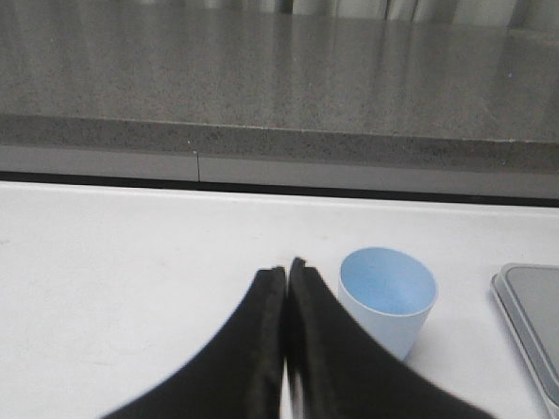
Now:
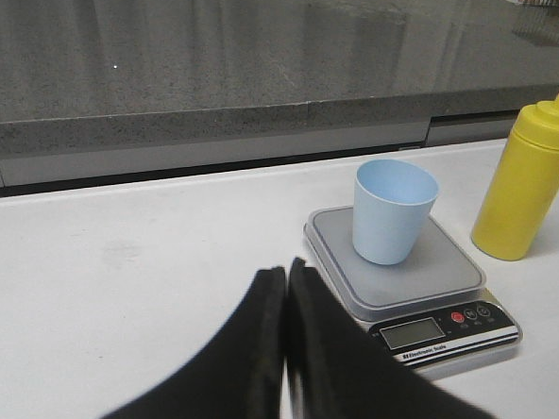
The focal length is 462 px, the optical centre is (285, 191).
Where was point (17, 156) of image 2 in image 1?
[216, 156]
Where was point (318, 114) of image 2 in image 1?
[521, 155]
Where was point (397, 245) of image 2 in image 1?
out of view
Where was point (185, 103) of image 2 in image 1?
[376, 126]
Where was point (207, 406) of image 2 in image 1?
on the gripper
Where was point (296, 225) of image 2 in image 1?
[480, 273]
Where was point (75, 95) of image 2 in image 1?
[273, 107]
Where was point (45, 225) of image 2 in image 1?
[229, 223]
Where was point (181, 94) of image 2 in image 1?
[372, 117]
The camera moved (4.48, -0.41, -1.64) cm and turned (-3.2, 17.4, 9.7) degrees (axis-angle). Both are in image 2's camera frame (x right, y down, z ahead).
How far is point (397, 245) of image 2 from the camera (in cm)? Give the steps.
Match in image 1: out of view, so can't triangulate
Depth ≈ 42.9 cm
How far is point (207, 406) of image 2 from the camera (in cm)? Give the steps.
Match in image 1: it moves with the camera, so can't triangulate
Depth ≈ 6.0 cm
